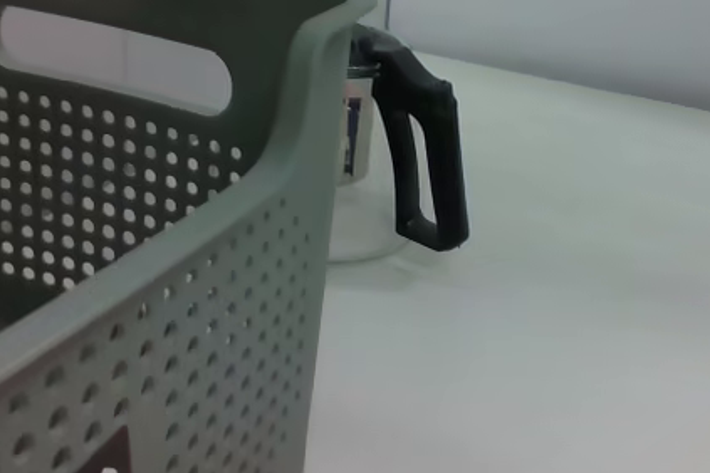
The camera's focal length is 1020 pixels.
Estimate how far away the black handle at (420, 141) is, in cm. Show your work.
Real size ≈ 11.4 cm
Edges: (398, 41), (445, 250)
Size in the image = √((445 - 398)² + (250 - 41)²) = 214 px
Depth = focal length × real size / size in the image = 1020 × 11.4 / 214 = 54.3 cm
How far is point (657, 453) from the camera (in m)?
0.44
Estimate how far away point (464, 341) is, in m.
0.51
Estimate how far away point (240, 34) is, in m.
0.37
